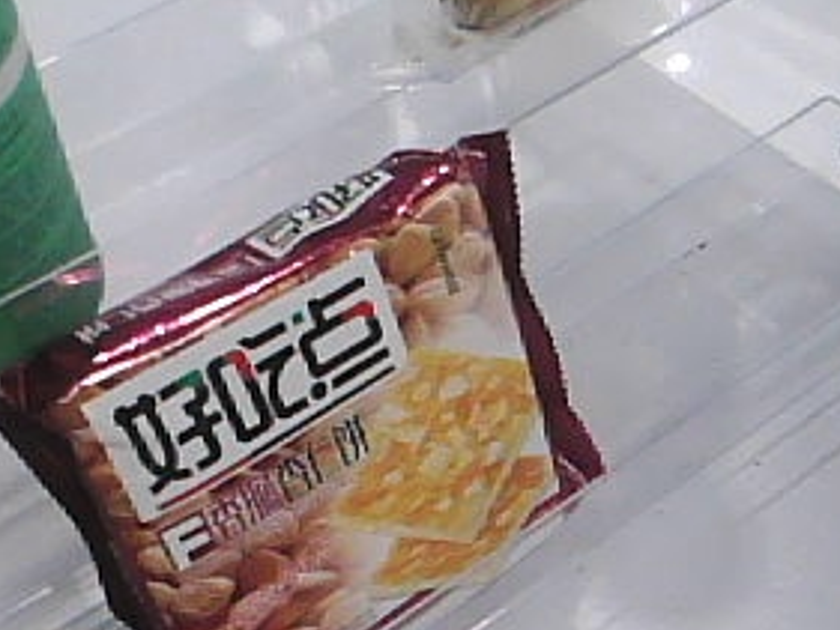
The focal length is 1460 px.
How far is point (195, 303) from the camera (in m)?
0.343
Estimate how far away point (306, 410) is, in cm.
36.0
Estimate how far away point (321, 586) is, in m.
0.385
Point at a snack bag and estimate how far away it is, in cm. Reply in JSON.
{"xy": [294, 443], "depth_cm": 36.1}
